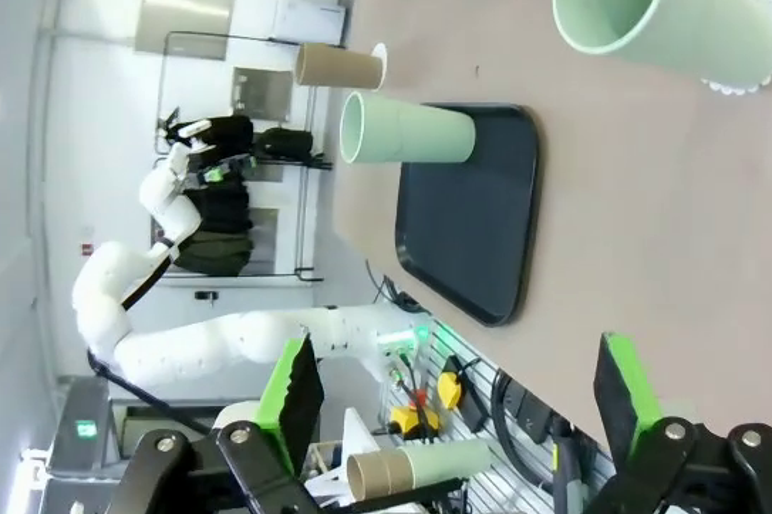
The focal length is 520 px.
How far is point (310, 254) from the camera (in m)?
4.52
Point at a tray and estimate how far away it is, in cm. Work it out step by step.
Pixel: (472, 219)
Opposite edges: (455, 306), (480, 103)
Size in the image = √((480 - 455)² + (306 - 103)²) = 205 px
Real size ≈ 26.6 cm
Depth = focal length × real size / size in the image = 520 × 26.6 / 205 = 67.5 cm
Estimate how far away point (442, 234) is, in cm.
73.0
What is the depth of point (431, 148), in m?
0.64
